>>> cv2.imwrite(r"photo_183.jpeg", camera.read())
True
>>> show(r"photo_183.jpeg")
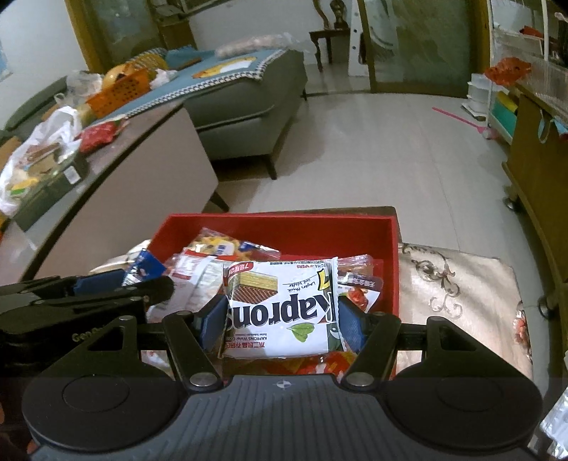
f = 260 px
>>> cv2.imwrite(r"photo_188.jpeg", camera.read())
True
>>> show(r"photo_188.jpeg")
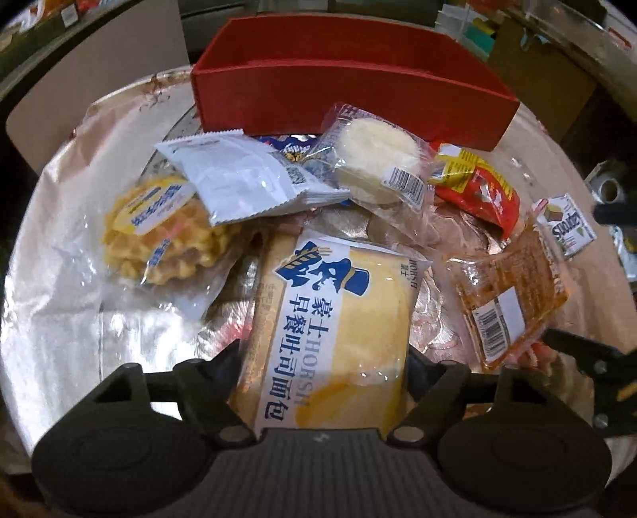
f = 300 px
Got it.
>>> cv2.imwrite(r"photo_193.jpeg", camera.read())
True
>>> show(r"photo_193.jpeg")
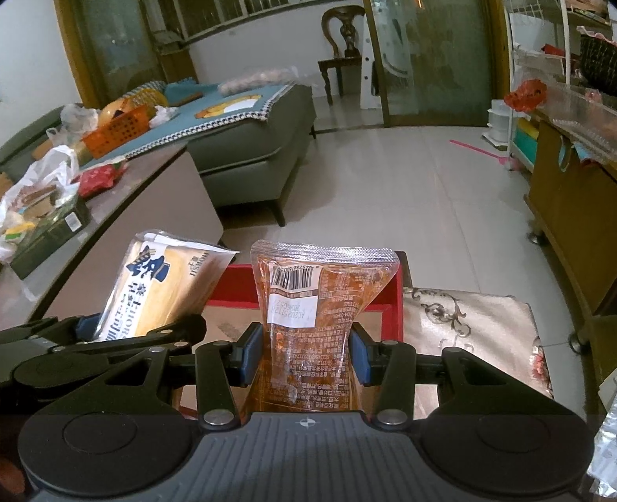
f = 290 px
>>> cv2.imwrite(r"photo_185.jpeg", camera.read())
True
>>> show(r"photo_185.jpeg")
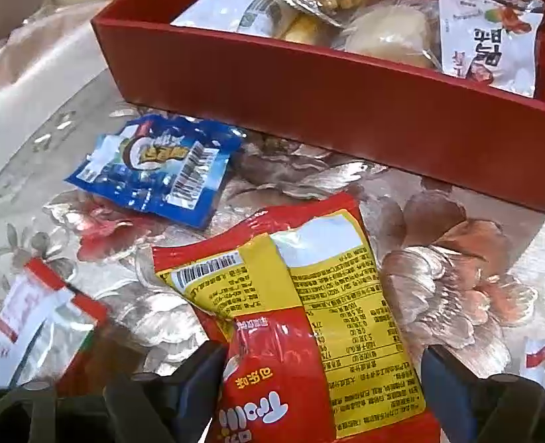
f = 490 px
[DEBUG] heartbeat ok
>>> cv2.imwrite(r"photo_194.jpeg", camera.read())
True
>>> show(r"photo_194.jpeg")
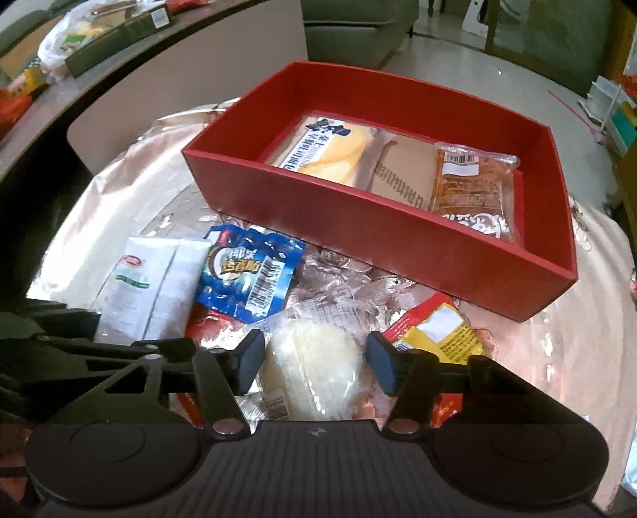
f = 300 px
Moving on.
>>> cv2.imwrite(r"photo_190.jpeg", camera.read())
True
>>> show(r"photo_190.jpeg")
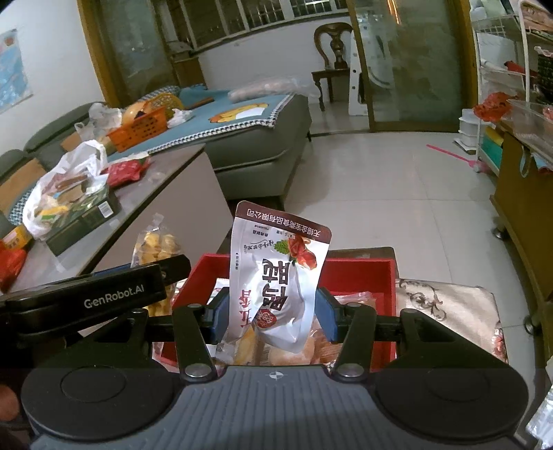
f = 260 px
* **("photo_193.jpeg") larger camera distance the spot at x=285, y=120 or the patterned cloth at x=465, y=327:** the spot at x=285, y=120
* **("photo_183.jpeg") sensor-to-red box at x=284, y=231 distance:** 29 centimeters
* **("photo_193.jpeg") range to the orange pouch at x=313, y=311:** 14 centimeters
